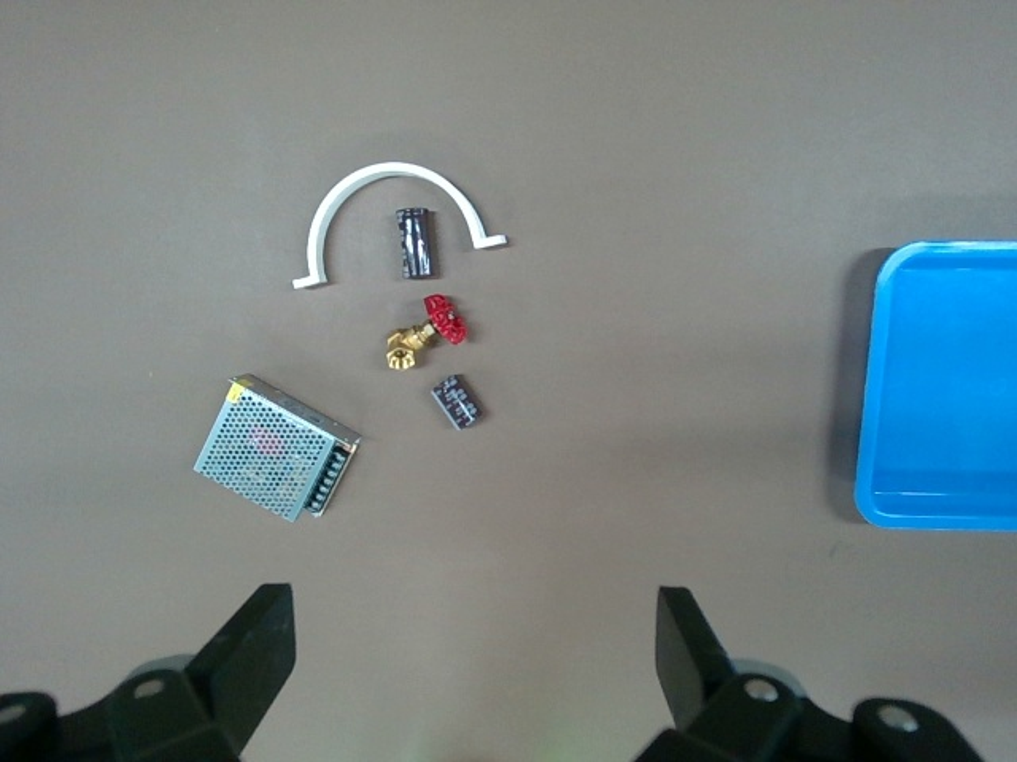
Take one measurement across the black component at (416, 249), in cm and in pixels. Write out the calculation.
Physical size ≈ 6.4 cm
Edge pixels: (412, 208), (420, 279)
Size in the image = √((420 - 412)² + (279 - 208)²) = 71 px
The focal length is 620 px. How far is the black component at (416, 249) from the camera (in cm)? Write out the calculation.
Depth = focal length × physical size / size in the image = 620 × 6.4 / 71 = 55.9 cm
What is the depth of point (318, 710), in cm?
67.3
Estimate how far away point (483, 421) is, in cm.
60.7
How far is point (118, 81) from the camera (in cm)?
56.4
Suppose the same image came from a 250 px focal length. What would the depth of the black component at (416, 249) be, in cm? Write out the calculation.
Depth = focal length × physical size / size in the image = 250 × 6.4 / 71 = 22.5 cm
